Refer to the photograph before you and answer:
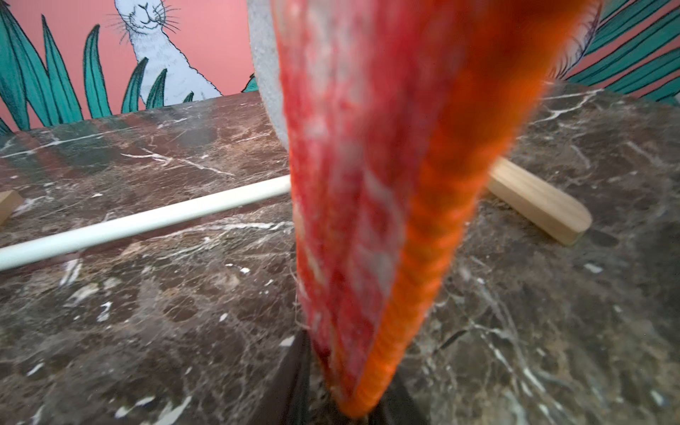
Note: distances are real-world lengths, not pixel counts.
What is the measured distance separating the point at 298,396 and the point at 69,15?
569 millimetres

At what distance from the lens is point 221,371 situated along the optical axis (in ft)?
0.367

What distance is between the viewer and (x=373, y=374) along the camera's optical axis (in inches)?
2.68

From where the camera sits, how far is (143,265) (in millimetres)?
162

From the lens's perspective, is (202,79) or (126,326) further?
(202,79)

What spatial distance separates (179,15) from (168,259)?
42.5 cm

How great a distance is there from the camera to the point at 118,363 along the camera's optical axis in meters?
0.118

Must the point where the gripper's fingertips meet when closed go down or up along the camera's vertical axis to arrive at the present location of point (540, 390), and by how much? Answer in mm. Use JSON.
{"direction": "down", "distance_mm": 22}

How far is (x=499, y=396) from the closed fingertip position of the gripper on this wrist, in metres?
0.073

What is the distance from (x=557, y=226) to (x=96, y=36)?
61.8 centimetres

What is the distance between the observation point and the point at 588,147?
0.233 m

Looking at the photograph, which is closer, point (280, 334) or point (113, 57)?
point (280, 334)

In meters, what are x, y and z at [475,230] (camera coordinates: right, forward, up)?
(0.099, 0.166, -0.016)

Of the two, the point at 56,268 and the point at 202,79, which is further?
the point at 202,79

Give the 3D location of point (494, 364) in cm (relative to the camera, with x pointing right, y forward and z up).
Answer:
(7.2, 10.7, -6.7)

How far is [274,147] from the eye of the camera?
277mm

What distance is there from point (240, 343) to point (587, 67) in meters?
0.637

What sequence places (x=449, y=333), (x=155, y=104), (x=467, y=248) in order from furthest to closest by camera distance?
1. (x=155, y=104)
2. (x=467, y=248)
3. (x=449, y=333)

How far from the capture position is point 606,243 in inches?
5.92

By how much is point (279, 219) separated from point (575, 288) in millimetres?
187

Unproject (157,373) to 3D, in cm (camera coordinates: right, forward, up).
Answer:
(-8.4, 11.3, -7.5)

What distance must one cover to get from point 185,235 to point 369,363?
0.552ft

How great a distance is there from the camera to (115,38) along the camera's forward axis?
38.0cm

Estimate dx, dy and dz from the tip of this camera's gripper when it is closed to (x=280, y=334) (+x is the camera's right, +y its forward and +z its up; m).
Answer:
(-0.028, 0.028, -0.012)

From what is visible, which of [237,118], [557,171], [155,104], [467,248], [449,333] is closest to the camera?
[449,333]

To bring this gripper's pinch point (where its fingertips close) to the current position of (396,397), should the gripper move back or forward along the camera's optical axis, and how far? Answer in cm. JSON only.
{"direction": "back", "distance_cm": 3.3}

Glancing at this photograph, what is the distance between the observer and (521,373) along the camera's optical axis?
10.4cm
